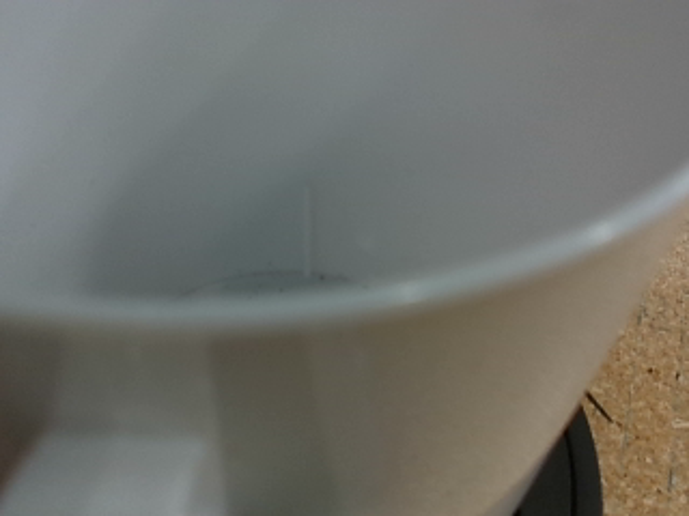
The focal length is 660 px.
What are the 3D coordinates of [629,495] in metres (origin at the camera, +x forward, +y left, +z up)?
(0.143, -0.059, -0.051)

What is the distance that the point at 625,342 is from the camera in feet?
0.571

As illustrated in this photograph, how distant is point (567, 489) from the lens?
0.369 ft

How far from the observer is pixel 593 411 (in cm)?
15.8

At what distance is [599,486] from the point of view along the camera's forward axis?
113mm

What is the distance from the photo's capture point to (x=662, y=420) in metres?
0.158

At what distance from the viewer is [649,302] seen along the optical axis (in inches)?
7.32

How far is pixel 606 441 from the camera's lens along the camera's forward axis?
152 millimetres

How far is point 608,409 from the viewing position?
0.159 m

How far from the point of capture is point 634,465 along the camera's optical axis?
0.487 feet
